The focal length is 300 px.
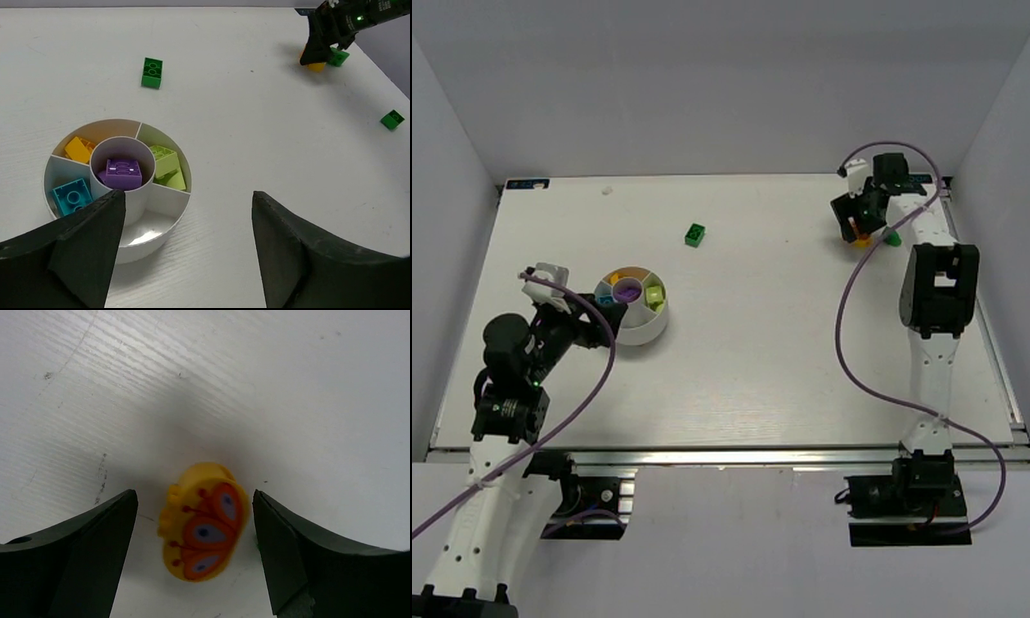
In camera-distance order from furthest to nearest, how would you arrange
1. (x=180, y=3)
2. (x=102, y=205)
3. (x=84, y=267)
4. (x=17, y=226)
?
(x=180, y=3) → (x=17, y=226) → (x=102, y=205) → (x=84, y=267)

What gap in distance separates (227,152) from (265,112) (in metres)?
0.13

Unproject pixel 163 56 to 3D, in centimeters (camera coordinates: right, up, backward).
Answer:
(-7.9, 18.3, -55.9)

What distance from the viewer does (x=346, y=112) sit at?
0.62 metres

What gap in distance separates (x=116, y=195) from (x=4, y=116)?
362mm

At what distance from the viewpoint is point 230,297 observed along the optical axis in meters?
0.35

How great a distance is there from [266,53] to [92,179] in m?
0.52

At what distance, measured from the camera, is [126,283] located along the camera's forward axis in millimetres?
329

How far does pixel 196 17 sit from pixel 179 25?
5.7 cm

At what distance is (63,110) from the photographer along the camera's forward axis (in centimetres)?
43.2

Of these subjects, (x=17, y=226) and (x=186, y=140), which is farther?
(x=186, y=140)

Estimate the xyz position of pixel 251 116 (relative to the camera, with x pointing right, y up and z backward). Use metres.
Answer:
(0.084, 0.067, -0.536)

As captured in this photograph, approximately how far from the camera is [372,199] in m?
0.51

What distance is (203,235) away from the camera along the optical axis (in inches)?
15.26

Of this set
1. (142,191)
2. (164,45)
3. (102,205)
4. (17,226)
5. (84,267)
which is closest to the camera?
(84,267)

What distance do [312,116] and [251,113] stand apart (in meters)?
0.13

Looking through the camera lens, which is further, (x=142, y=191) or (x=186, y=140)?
(x=186, y=140)

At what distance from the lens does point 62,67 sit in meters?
0.48

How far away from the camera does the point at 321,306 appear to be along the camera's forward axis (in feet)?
0.21

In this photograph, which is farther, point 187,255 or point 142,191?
point 187,255

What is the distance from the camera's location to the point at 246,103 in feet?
1.81

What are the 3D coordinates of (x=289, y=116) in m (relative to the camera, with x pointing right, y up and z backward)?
(0.160, 0.070, -0.566)

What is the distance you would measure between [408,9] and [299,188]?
0.34 meters
